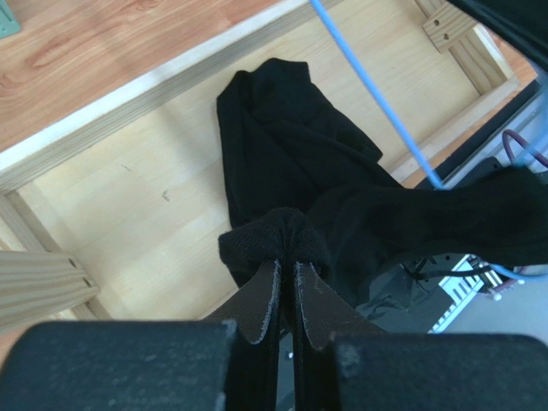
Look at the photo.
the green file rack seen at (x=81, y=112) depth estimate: not in this picture
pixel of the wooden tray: (x=133, y=89)
